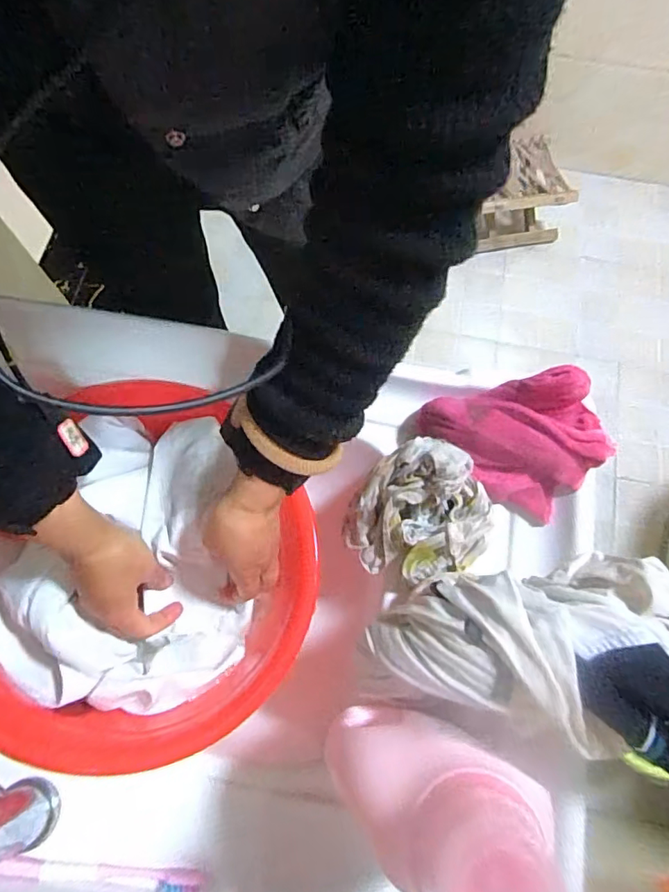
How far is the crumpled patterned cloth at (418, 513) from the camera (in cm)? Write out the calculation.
Endpoints: (417, 436), (416, 587)
Actual size ≈ 12.6 cm
Size in pixels = √((417 - 416)² + (587 - 436)²) = 151 px
Focal length ≈ 530 px
Depth = focal length × actual size / size in pixels = 530 × 12.6 / 151 = 44.2 cm
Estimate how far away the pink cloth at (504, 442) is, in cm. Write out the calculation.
Endpoints: (434, 398), (577, 490)
Actual size ≈ 14.5 cm
Size in pixels = √((577 - 434)² + (490 - 398)²) = 170 px
Depth = focal length × actual size / size in pixels = 530 × 14.5 / 170 = 45.2 cm
